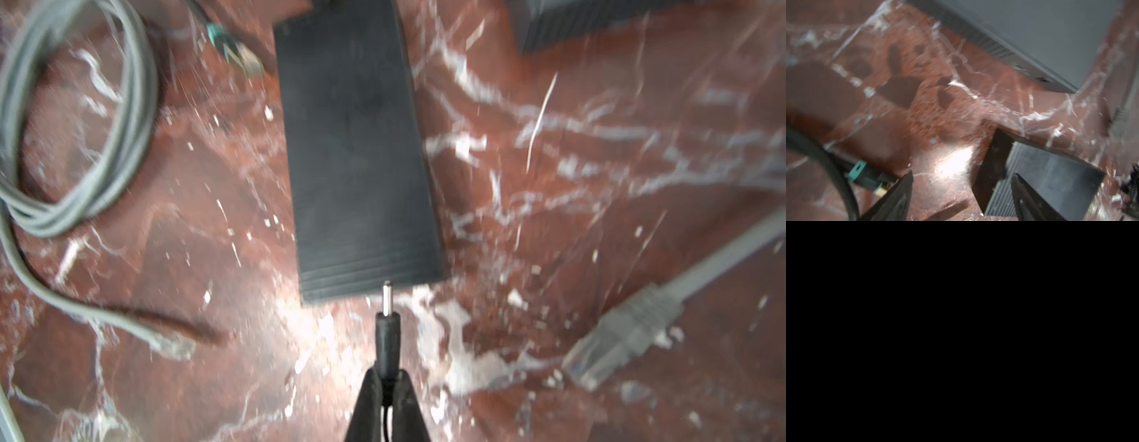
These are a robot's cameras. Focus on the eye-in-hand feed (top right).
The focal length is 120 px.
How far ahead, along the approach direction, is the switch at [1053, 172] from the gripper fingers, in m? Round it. 0.02 m
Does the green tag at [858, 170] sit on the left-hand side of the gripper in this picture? yes
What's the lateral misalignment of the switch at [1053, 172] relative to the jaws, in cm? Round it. right: 9 cm
